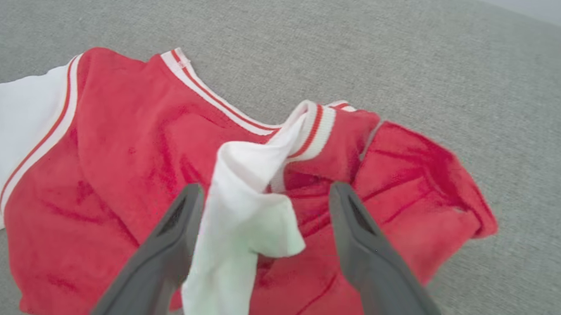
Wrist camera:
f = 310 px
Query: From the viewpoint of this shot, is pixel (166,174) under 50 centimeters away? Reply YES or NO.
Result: YES
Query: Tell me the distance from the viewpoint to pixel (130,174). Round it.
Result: Depth: 19 centimeters.
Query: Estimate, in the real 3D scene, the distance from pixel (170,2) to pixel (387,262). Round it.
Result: roughly 31 centimeters
